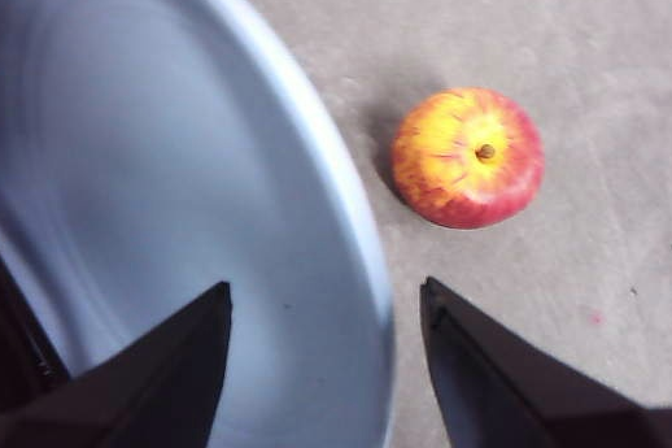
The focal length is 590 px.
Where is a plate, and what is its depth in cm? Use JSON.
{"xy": [151, 153], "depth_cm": 17.7}
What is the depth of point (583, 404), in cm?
7.9
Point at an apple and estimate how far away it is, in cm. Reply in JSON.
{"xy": [467, 159], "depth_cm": 28.5}
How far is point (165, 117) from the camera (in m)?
0.168
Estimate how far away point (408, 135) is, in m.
0.298
